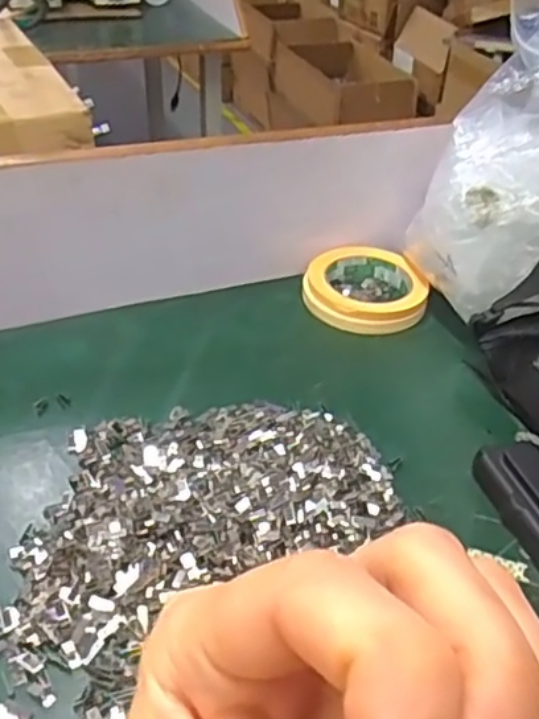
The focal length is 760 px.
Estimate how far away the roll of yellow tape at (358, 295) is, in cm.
66.4
